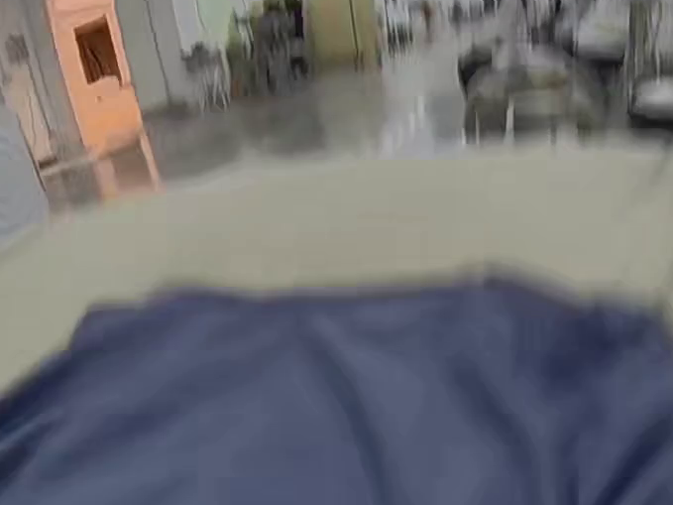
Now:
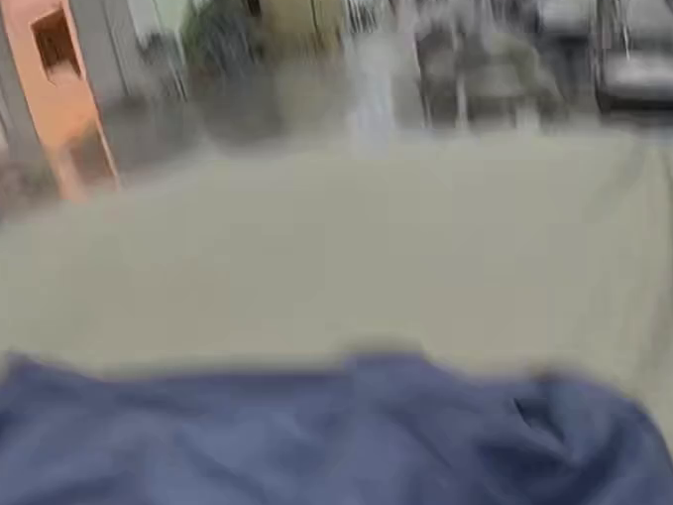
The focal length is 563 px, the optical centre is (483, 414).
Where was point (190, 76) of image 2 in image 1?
[233, 87]
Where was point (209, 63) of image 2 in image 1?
[253, 75]
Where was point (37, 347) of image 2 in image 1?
[167, 294]
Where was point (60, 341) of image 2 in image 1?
[191, 289]
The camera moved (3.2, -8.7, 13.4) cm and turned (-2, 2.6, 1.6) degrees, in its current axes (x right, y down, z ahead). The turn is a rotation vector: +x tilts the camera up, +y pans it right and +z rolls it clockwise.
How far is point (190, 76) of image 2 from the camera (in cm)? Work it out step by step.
In image 1: (233, 87)
Lens distortion: too large to triangulate
Depth by eye ≈ 525.7 cm
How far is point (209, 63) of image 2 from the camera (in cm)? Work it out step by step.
In image 1: (253, 75)
Lens distortion: too large to triangulate
Depth by eye ≈ 519.6 cm
